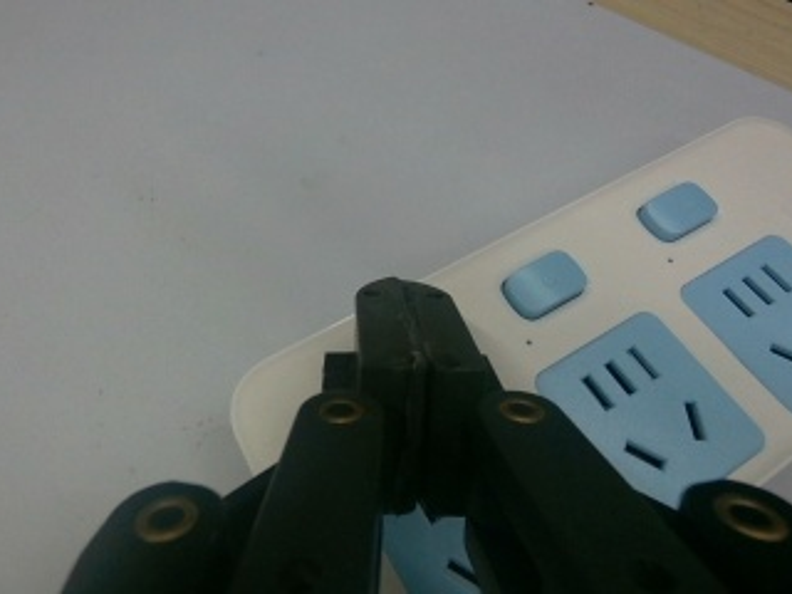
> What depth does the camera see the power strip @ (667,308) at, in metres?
~0.117 m
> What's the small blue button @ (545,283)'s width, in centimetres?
~1.1 cm
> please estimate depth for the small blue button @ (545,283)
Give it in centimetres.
~11.7 cm
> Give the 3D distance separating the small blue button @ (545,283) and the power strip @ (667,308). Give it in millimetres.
~27 mm
